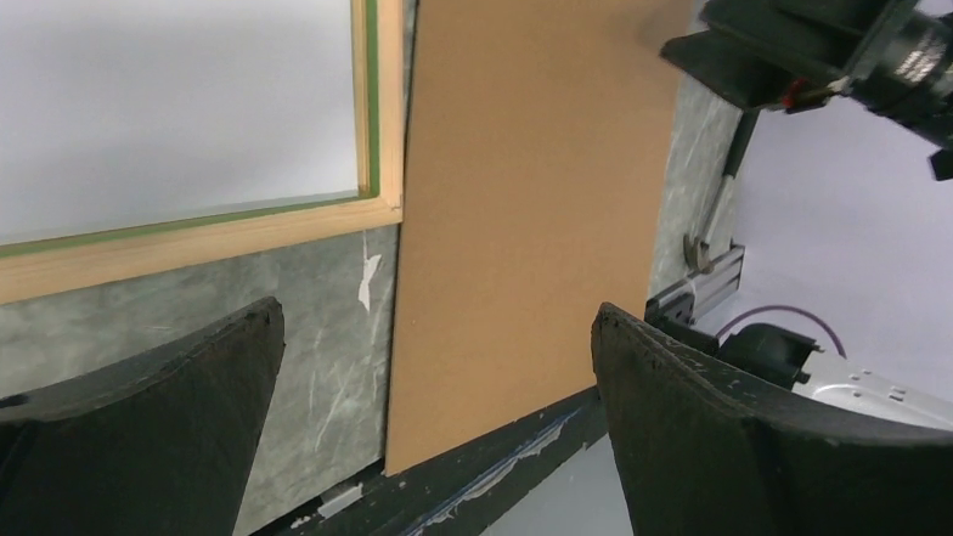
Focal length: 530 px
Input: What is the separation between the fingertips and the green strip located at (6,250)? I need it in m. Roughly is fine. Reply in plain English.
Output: Measured from the fingertips, the green strip located at (6,250) is 0.14 metres away.
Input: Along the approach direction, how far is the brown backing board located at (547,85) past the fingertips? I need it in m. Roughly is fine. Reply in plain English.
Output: The forward offset of the brown backing board located at (547,85) from the gripper's fingertips along the gripper's pointing direction is 0.23 metres.
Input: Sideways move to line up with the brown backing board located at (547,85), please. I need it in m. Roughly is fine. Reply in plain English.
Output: The lateral offset of the brown backing board located at (547,85) from the gripper fingertips is 0.06 metres right.
